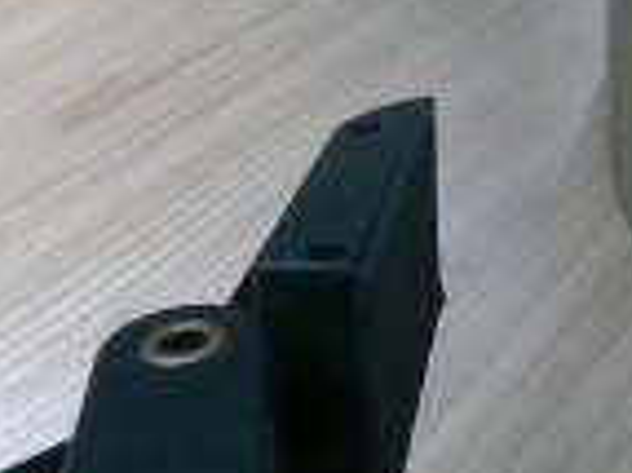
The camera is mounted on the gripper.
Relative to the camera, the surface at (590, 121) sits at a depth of 199 mm.
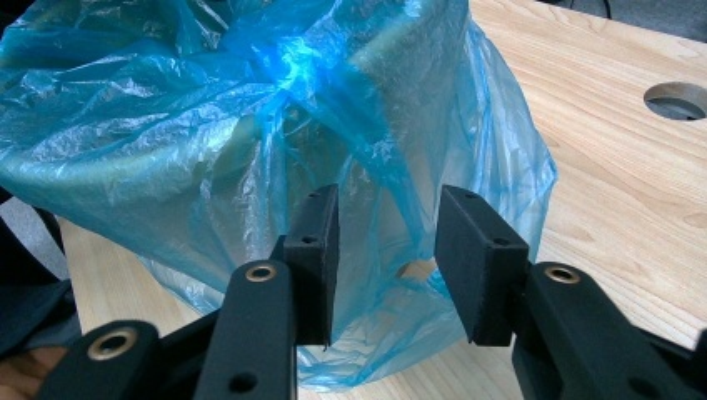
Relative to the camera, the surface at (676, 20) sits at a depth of 1246 mm.
